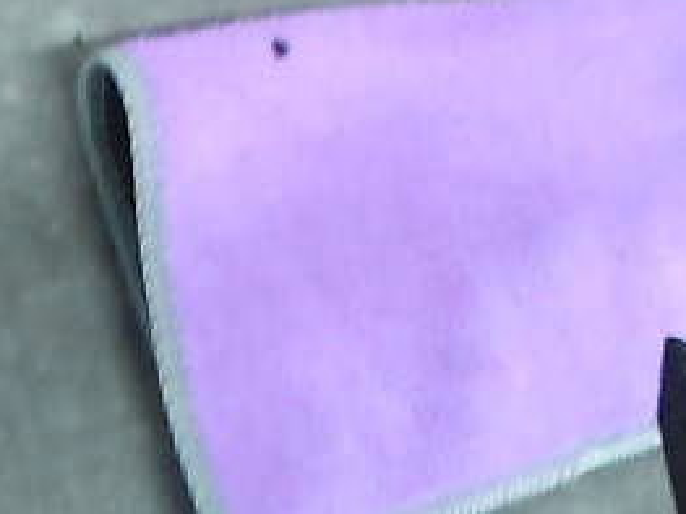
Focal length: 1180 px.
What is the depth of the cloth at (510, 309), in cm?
29.5
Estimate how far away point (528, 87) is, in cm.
32.4
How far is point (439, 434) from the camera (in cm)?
27.6
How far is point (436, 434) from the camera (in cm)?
27.5
